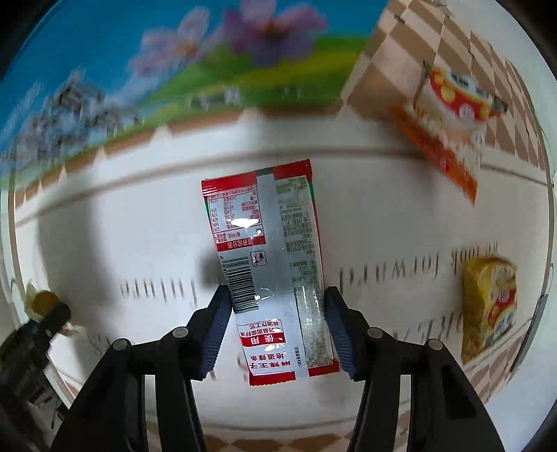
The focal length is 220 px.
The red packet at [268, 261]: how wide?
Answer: 51 mm
